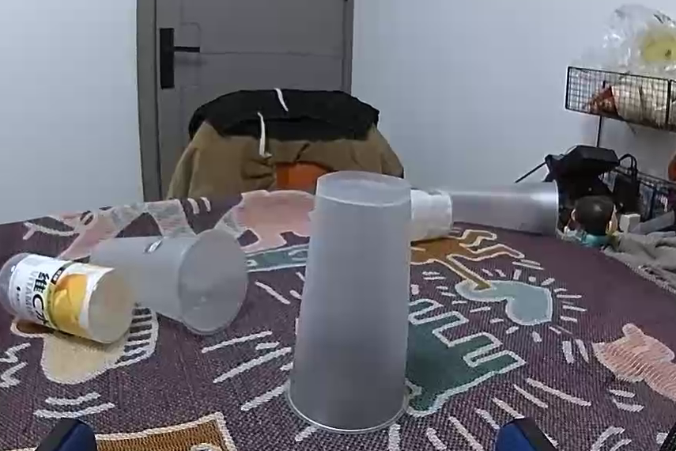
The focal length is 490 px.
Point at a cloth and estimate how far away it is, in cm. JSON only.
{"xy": [216, 164], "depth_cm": 117.9}
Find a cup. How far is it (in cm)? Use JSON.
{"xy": [348, 381], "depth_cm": 28.8}
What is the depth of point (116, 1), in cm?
148.2
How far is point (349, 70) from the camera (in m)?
1.933
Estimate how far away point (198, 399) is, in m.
0.323
